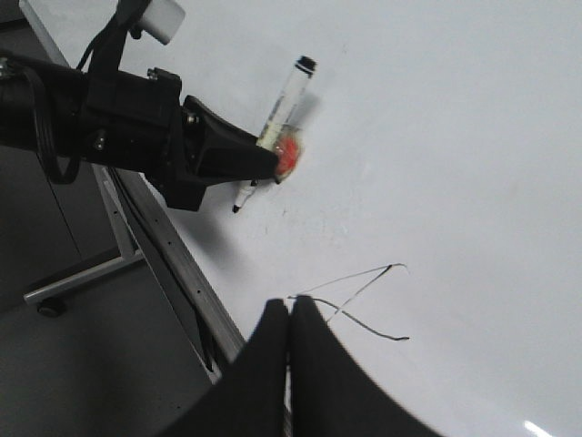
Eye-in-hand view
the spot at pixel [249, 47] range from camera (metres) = 0.4
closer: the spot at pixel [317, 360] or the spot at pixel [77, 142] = spot at pixel [317, 360]
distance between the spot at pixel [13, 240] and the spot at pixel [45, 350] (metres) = 0.3
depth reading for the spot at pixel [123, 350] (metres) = 1.3
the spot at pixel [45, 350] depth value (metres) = 1.3
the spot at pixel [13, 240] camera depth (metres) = 1.2
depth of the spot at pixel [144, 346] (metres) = 1.3
